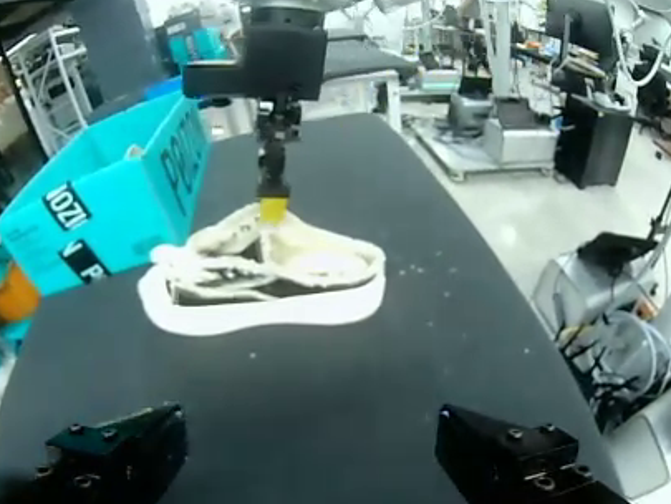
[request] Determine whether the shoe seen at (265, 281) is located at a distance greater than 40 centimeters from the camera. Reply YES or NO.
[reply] NO
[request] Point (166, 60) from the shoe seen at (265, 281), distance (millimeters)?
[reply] 1797 millimeters
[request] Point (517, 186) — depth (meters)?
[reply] 1.829 meters
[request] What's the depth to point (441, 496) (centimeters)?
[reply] 20.5 centimeters
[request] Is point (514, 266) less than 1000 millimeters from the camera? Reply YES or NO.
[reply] NO
